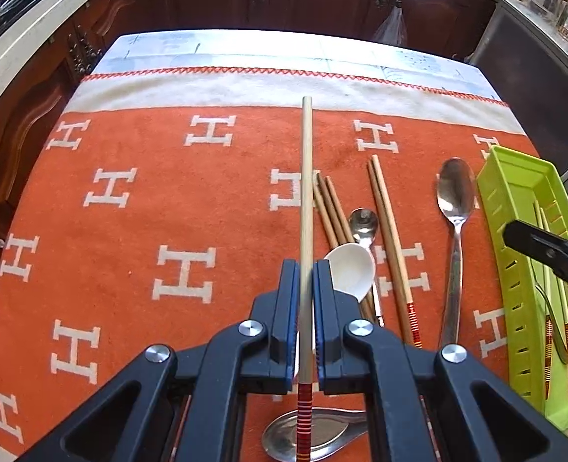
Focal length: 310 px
distance from the long wooden chopstick at (306,181) to the small metal spoon at (363,223): 11.7 cm
the large metal spoon at (456,191) camera depth: 27.6 cm
the green tray at (493,191) observed depth: 25.9 cm
point-to-point distance the white ceramic spoon at (350,270)–the orange cloth at (142,181): 19.6 cm
